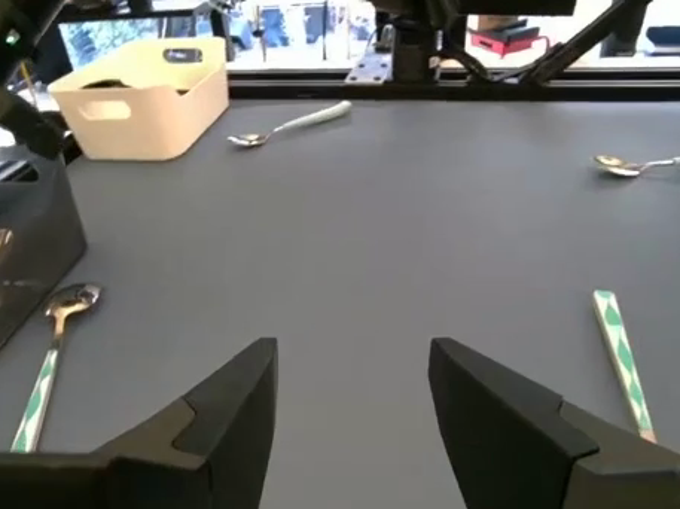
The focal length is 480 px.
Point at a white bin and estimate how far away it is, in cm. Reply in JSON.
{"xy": [140, 121], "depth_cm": 48.5}
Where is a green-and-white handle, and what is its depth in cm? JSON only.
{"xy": [606, 302], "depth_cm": 28.6}
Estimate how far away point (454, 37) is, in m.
0.57
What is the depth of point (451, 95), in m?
0.57
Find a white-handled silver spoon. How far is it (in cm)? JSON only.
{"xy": [249, 140], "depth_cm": 52.1}
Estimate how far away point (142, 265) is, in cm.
36.9
